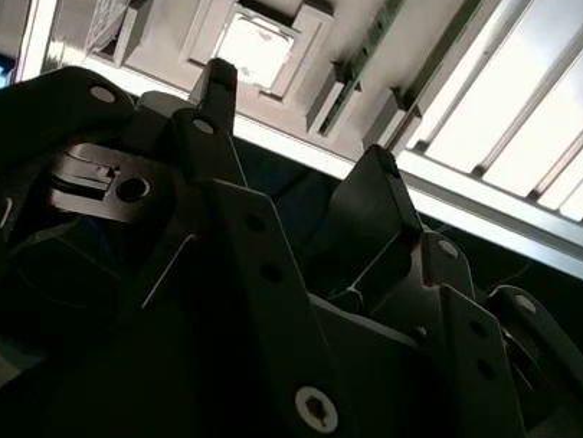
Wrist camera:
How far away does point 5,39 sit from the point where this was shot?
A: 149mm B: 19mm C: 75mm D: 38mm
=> A
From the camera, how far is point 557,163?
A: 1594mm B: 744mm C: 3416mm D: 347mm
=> D
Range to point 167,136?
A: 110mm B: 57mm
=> A
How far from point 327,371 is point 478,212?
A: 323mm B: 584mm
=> A
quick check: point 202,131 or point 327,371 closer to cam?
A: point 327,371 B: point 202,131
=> A
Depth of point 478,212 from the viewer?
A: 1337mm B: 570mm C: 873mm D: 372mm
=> D
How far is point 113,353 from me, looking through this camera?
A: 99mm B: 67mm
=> B
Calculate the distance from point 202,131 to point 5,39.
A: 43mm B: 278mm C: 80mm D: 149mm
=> C
